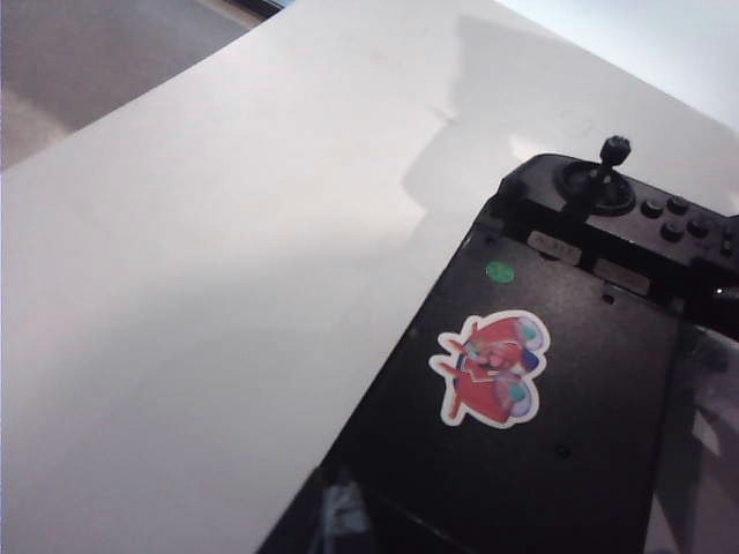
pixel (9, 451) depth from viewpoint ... 14 cm
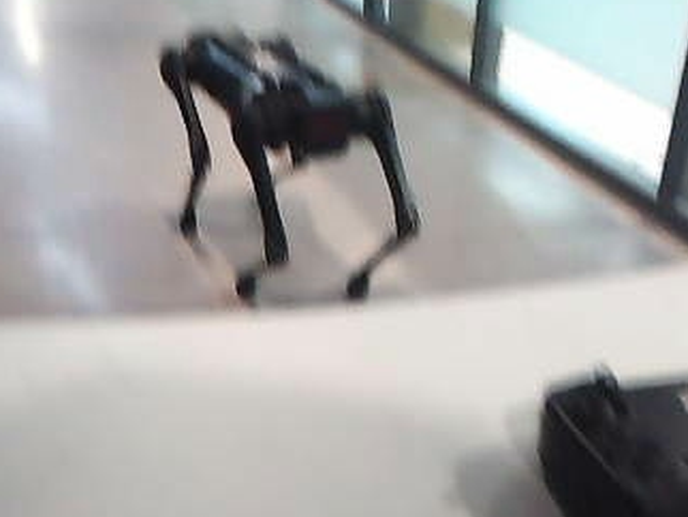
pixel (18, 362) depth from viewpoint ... 54 cm
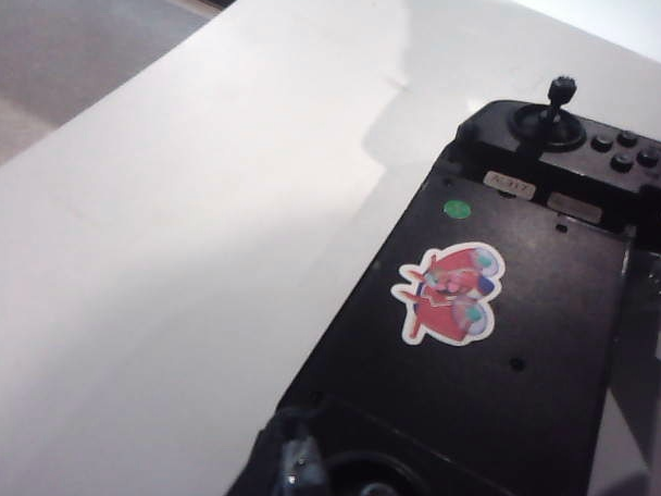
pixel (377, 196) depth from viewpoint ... 23 cm
